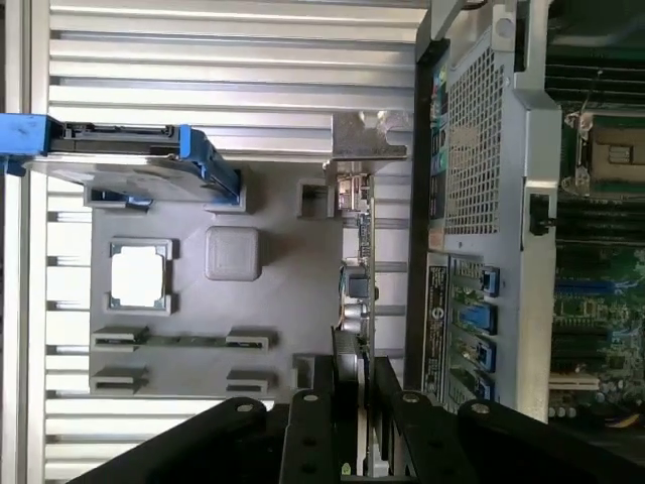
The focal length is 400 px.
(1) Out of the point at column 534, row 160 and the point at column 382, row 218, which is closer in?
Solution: The point at column 534, row 160
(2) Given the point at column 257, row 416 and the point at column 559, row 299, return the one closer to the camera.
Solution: The point at column 257, row 416
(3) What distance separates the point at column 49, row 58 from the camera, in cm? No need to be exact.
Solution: About 35 cm
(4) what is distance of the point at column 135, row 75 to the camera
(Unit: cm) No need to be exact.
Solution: About 35 cm
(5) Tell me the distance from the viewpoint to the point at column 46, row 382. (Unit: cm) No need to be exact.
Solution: About 35 cm
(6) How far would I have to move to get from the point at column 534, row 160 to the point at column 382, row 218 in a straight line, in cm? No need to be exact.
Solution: About 18 cm
